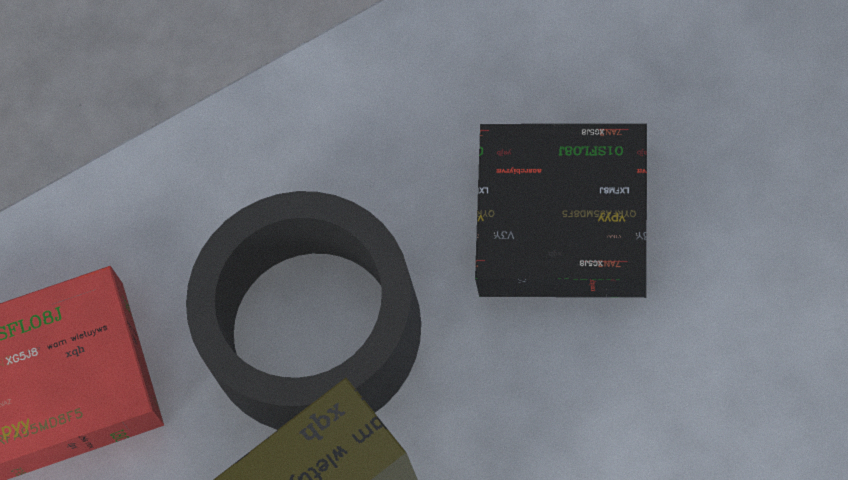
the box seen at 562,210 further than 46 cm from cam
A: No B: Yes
B
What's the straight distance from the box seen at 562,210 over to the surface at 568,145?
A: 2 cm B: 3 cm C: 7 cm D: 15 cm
B
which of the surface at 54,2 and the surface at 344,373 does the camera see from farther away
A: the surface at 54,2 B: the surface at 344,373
A
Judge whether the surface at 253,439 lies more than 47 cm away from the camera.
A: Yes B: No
A
